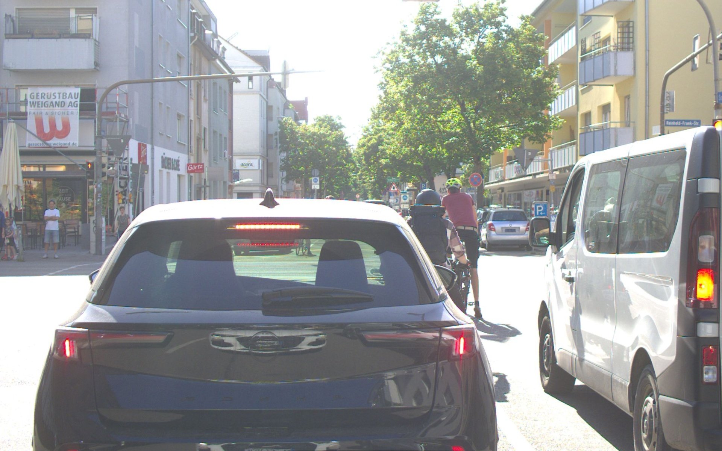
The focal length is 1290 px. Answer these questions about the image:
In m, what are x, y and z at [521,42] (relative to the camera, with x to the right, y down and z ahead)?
(6.67, -7.25, 52.60)

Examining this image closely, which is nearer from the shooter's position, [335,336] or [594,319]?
[335,336]

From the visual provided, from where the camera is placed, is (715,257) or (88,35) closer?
(715,257)

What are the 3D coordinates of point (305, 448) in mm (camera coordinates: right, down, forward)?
(-183, 784, 4477)

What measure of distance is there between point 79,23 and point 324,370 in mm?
44431

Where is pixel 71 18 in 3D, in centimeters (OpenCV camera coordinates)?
(-1049, -734, 4706)

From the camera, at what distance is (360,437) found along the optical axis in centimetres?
450

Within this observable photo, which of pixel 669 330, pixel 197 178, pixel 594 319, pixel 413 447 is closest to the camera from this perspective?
pixel 413 447

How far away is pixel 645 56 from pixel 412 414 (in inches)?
1747

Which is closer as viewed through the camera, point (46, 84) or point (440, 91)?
point (46, 84)

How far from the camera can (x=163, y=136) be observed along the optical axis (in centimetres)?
5168

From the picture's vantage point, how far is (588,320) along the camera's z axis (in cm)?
902

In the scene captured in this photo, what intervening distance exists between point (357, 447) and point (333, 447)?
0.79 feet

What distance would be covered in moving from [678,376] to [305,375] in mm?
2757

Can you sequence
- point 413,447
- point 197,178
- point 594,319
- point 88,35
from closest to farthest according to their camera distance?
point 413,447, point 594,319, point 88,35, point 197,178

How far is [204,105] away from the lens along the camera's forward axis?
66.0m

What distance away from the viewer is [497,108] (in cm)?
5299

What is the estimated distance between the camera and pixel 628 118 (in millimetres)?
50718

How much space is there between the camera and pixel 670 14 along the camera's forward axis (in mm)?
46801

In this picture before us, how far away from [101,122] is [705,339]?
1616 inches

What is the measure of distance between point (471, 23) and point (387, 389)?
2152 inches

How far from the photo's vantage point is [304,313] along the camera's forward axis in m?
4.64

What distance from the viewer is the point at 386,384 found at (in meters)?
4.69
